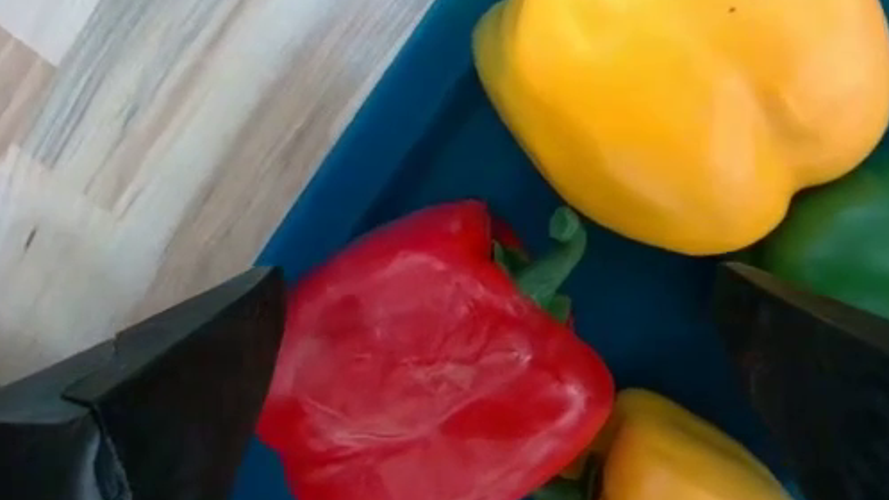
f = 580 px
Prompt: When the yellow pepper at pixel (x=700, y=54) is pulled away from the red pepper at pixel (x=425, y=366), which side of the yellow pepper at pixel (x=700, y=54) goes last, left or right?
Response: left

Prompt: Taking x to grow rightward, would the offset dx = x_centre - x_object for the yellow pepper at pixel (x=700, y=54) be negative or positive?
Response: negative

